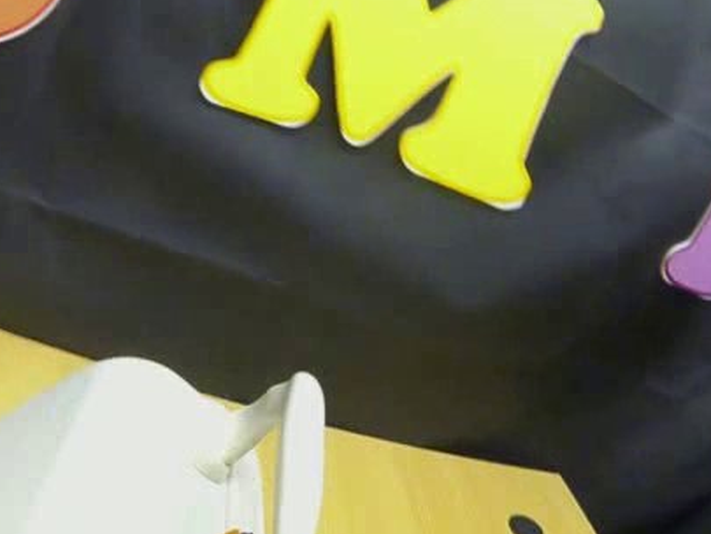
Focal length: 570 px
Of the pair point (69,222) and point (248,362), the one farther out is point (248,362).
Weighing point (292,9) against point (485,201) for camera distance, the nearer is point (292,9).
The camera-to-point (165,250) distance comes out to 505 mm.
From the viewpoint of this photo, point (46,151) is 448 mm away.
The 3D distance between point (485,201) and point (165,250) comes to 313 mm.
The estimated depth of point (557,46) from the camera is 489 mm.
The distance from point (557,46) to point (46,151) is 502 mm.
